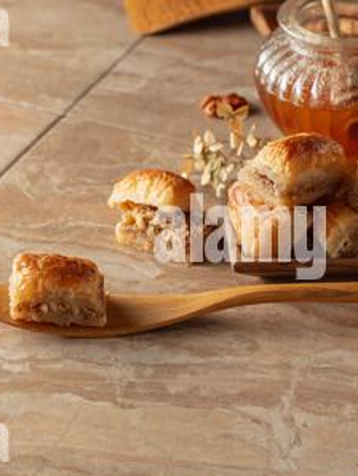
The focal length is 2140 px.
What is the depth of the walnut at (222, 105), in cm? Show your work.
Edge pixels: (200, 108), (249, 104)
True size ≈ 3.0 cm
Apparent size = √((249 - 200)² + (108 - 104)²) = 49 px
Distance from the camera = focal length × true size / apparent size = 2140 × 3.0 / 49 = 131.0 cm
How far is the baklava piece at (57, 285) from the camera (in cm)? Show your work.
Edge pixels: (7, 289), (105, 289)
True size ≈ 4.9 cm
Apparent size = 105 - 7 = 98 px
Distance from the camera = focal length × true size / apparent size = 2140 × 4.9 / 98 = 107.0 cm
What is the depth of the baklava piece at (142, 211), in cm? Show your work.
Edge pixels: (107, 203), (190, 203)
True size ≈ 4.4 cm
Apparent size = 190 - 107 = 83 px
Distance from the camera = focal length × true size / apparent size = 2140 × 4.4 / 83 = 113.4 cm
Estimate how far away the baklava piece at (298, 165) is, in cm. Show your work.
Edge pixels: (240, 171), (346, 171)
True size ≈ 5.5 cm
Apparent size = 346 - 240 = 106 px
Distance from the camera = focal length × true size / apparent size = 2140 × 5.5 / 106 = 111.0 cm
